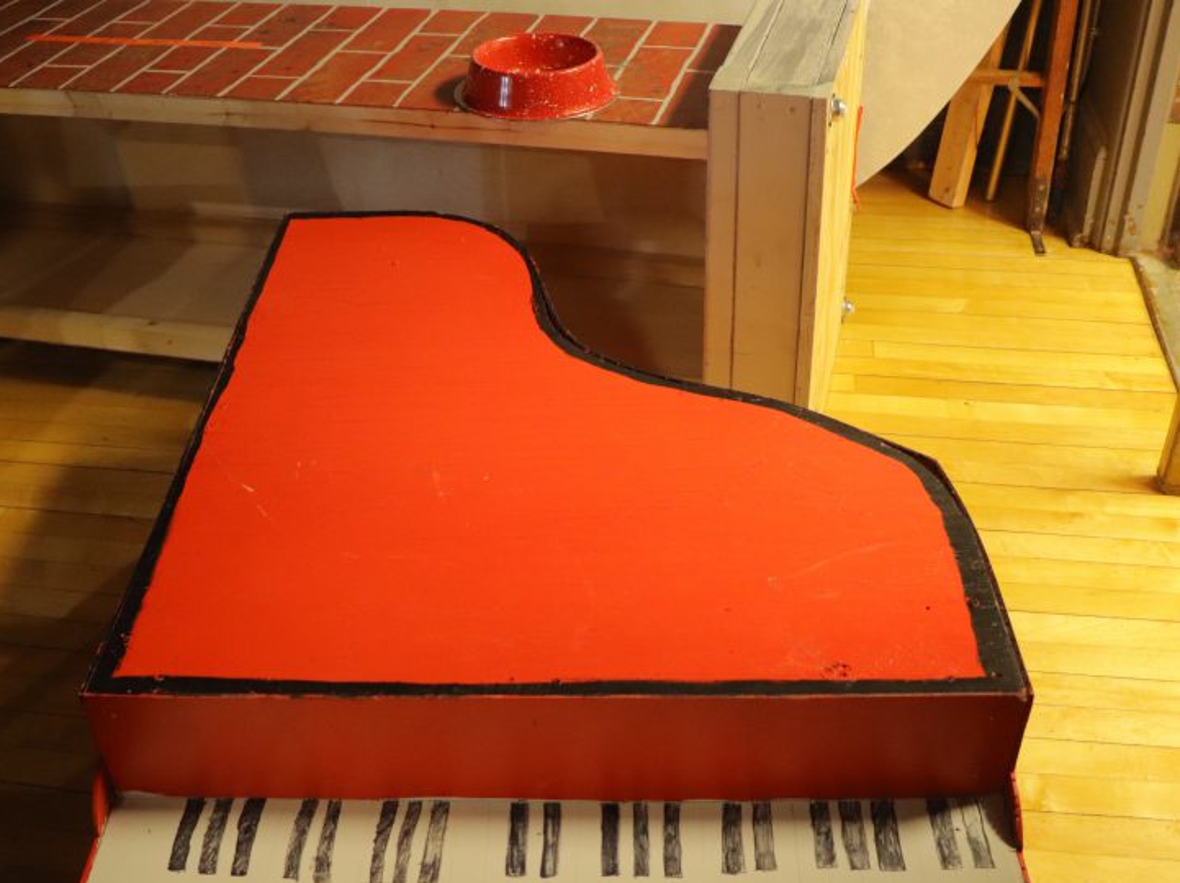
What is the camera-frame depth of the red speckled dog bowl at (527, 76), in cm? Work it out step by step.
Opposite edges: (461, 83), (614, 83)
True span parallel to the image plane ≈ 24.7 cm
Span in pixels = 614 - 461 = 153 px
Focal length ≈ 1370 px
Distance = focal length * true span / span in pixels = 1370 * 24.7 / 153 = 221.2 cm
